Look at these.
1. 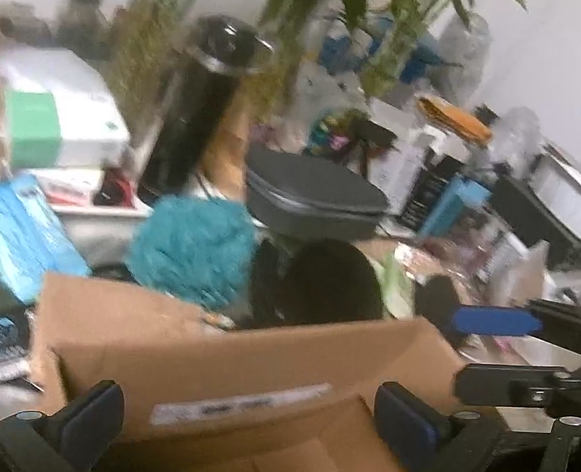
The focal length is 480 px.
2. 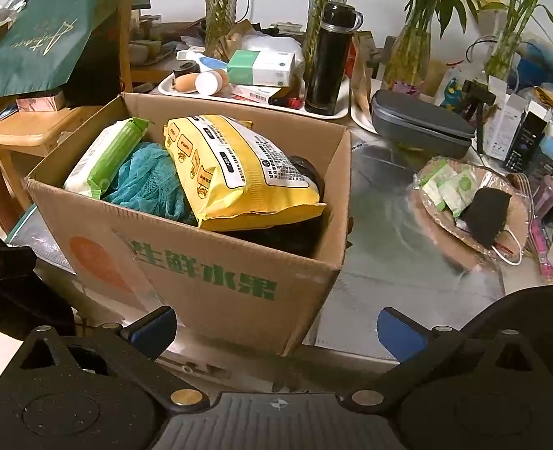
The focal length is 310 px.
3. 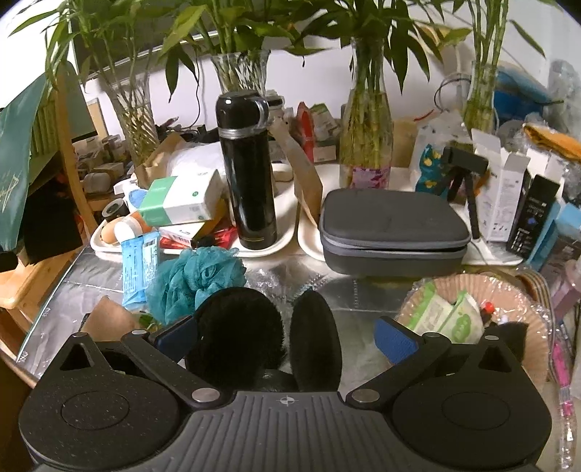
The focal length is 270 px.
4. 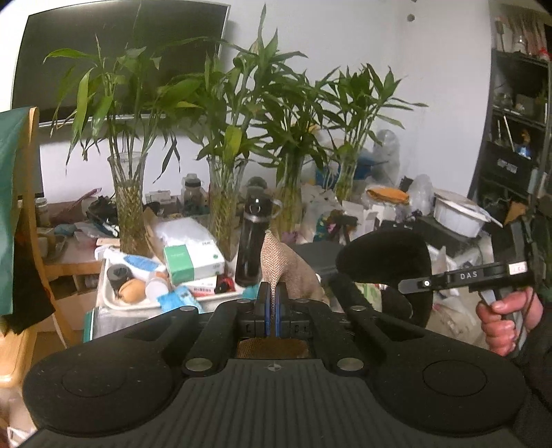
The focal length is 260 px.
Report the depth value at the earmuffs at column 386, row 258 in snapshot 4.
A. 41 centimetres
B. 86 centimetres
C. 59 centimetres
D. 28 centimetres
D
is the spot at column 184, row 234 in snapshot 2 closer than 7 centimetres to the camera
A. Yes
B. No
B
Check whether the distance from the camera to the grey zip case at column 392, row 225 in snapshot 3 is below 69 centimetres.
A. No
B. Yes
B
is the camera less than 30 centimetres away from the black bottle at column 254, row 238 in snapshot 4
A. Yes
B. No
B
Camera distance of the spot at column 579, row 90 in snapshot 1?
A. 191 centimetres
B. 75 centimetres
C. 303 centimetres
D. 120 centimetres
D
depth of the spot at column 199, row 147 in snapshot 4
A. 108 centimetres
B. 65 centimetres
A
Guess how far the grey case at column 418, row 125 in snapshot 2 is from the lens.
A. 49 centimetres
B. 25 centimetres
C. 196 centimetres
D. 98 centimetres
A
